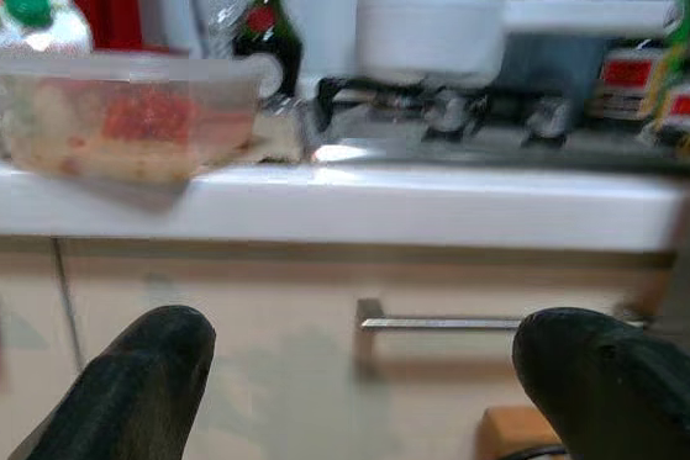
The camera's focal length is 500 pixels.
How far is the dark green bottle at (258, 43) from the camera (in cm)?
66.2
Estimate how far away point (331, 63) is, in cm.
77.9
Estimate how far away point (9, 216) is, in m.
0.280
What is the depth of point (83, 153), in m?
0.262
